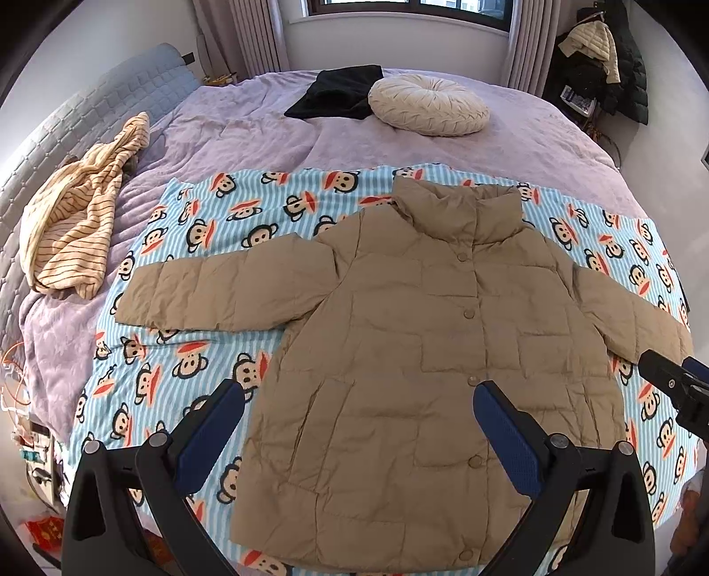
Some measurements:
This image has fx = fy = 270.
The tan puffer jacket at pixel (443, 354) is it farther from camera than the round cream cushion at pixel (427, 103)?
No
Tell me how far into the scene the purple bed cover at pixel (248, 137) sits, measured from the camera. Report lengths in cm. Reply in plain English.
Relative to the camera, the purple bed cover at pixel (248, 137) sits at a depth of 73.2 centimetres.
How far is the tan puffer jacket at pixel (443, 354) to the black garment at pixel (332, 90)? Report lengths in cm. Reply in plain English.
As the crow flies, the tan puffer jacket at pixel (443, 354) to the black garment at pixel (332, 90) is 87.7 centimetres.
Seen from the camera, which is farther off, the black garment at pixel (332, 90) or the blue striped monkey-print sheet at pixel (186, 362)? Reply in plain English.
Depth comparison of the black garment at pixel (332, 90) and the blue striped monkey-print sheet at pixel (186, 362): the farther is the black garment.
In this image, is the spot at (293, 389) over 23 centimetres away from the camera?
Yes
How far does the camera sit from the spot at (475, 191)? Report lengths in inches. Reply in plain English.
From the viewpoint of this photo, the spot at (475, 191) is 17.9 inches away.
